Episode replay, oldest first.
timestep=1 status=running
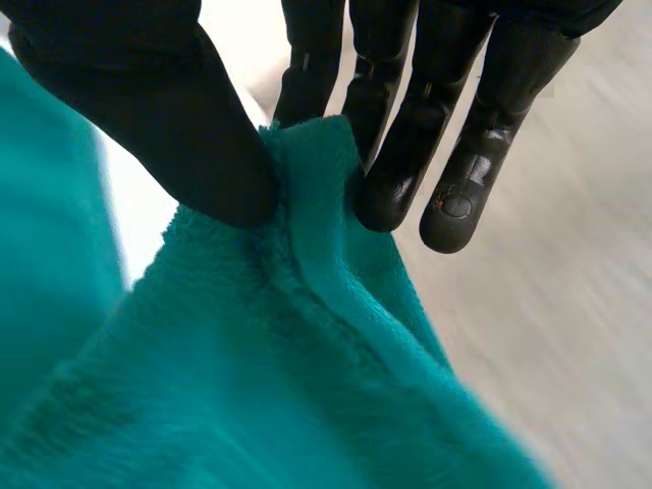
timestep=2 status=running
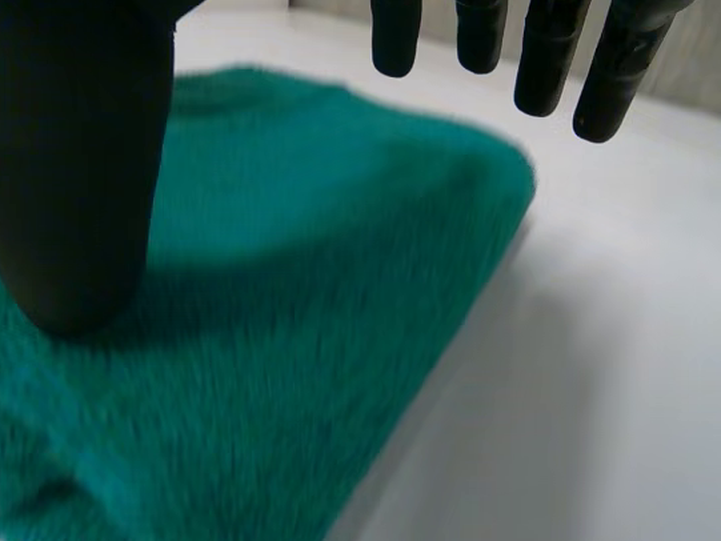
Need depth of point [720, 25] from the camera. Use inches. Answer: 19.4
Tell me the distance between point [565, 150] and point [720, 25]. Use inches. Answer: 10.4
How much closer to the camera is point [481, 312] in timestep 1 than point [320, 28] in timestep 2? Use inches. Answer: 5.9
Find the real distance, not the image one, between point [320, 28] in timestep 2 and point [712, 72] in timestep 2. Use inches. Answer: 18.7
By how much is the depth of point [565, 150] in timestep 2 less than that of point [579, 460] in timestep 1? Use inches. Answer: 3.1
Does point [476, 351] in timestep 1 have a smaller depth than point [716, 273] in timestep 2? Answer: No.
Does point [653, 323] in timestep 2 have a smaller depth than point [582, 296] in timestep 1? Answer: Yes.
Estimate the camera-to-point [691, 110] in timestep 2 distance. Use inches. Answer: 20.9
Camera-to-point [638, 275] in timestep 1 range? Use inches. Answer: 19.2
